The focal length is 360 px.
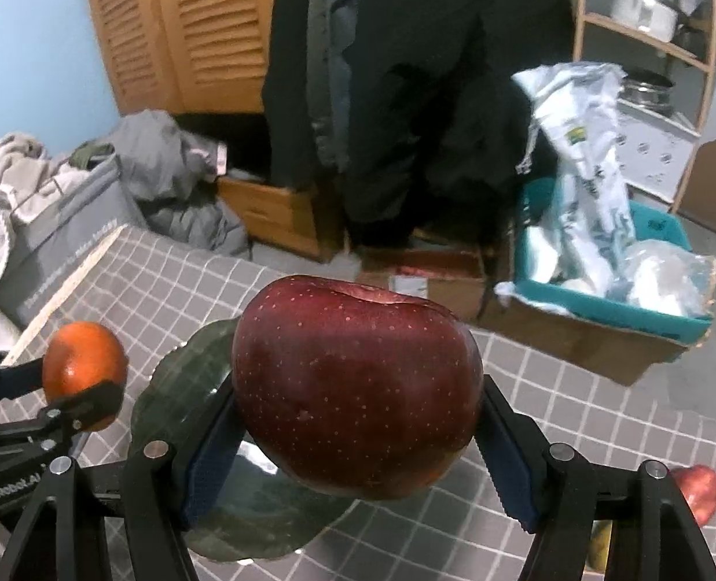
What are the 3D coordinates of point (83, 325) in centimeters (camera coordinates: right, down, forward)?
(-15.8, 2.1, 16.0)

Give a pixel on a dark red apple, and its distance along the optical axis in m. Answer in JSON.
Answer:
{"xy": [357, 394], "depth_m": 0.076}

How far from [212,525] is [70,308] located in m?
0.406

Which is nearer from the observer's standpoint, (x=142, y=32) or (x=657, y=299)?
(x=657, y=299)

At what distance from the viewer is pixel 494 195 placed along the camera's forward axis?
1.849 ft

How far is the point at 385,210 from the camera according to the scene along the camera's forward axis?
583 mm

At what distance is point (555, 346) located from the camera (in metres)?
0.502

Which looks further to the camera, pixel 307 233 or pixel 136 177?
pixel 307 233

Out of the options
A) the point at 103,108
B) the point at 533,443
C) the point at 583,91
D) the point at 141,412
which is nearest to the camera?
the point at 533,443

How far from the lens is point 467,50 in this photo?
1.350 ft

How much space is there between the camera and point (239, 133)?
3.135ft

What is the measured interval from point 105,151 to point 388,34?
615mm

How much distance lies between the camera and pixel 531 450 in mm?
71

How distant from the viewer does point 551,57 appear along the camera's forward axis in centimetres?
42.6

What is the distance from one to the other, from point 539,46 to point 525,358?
46.2cm

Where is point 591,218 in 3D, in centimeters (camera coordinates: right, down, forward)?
(34.3, -10.5, 43.8)

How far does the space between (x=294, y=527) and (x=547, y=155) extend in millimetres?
672

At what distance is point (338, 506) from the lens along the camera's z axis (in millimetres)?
254

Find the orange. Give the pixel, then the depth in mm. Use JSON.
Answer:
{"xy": [83, 359], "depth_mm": 146}
